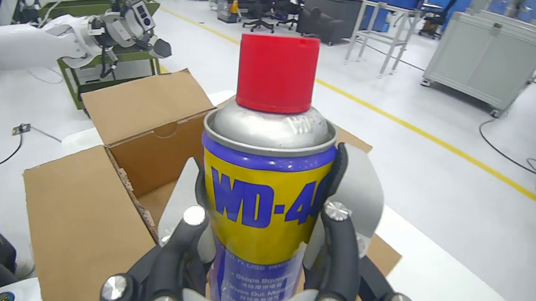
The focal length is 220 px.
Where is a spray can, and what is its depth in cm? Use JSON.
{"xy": [269, 148], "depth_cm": 8.2}
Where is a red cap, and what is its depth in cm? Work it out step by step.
Pixel: (277, 68)
Opposite edges: (238, 70), (315, 77)
Apparent size = √((315 − 238)² + (77 − 70)²) = 77 px
Physical size ≈ 3.1 cm
Distance from the camera = focal length × physical size / apparent size = 220 × 3.1 / 77 = 8.9 cm
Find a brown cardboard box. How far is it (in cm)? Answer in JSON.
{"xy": [89, 233], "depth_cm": 26.3}
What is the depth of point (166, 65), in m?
2.577
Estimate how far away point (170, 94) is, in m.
0.472
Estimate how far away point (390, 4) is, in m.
2.654
